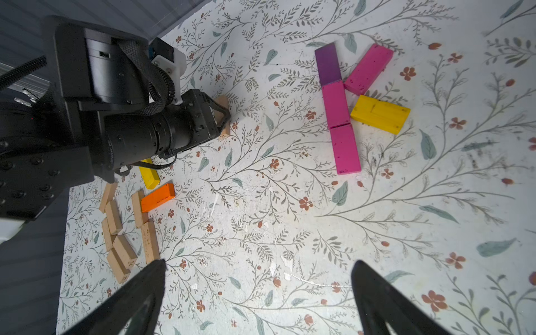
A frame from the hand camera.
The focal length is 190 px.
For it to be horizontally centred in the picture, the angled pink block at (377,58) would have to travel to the left.
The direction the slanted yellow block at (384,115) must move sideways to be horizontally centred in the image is left.
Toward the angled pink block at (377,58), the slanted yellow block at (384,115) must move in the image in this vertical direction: up.
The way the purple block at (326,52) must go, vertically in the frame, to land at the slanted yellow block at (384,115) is down.
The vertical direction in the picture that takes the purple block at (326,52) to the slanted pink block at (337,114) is down.
